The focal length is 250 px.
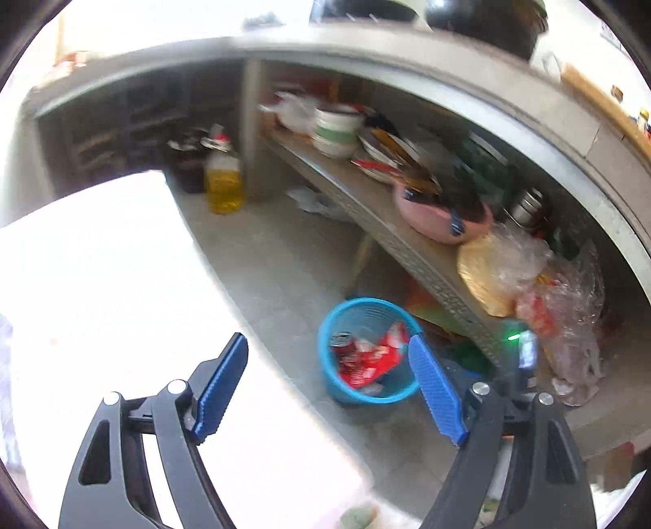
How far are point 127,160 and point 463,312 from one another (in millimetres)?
1628

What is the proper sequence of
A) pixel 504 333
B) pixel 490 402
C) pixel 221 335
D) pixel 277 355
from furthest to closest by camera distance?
1. pixel 277 355
2. pixel 504 333
3. pixel 221 335
4. pixel 490 402

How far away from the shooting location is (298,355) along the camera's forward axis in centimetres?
68.5

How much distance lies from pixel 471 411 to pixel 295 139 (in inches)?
35.87

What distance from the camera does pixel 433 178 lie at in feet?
1.585

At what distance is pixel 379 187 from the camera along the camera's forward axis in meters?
0.655

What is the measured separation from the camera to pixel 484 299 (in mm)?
431

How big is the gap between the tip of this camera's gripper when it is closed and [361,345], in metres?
0.540

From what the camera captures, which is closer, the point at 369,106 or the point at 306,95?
the point at 306,95

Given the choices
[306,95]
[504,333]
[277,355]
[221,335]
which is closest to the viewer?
[221,335]

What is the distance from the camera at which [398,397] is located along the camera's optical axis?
442 millimetres

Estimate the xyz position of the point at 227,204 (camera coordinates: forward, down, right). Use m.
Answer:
(1.005, -0.305, -0.429)

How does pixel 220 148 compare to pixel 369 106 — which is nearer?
pixel 220 148

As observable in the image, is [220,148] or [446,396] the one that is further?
[220,148]

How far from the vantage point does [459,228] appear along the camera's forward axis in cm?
38.3

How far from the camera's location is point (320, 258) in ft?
3.107

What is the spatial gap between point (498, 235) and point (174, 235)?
23.19 inches

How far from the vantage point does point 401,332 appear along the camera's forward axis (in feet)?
1.888

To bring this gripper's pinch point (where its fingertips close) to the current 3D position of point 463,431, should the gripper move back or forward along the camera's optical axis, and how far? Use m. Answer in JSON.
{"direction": "back", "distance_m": 0.074}

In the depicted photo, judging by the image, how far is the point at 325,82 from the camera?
0.803 m

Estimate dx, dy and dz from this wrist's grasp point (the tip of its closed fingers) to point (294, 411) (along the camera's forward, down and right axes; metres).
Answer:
(0.043, 0.072, -0.024)

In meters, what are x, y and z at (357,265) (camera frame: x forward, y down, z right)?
(0.732, -0.025, 0.093)

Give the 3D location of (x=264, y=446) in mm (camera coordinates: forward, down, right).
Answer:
(149, 128, -45)

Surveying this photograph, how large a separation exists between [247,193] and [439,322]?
92.1cm

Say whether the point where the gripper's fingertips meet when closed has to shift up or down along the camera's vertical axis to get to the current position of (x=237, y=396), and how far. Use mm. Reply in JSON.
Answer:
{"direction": "down", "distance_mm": 62}

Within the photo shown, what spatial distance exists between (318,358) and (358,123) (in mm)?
697

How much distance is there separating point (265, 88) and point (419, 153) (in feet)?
1.945
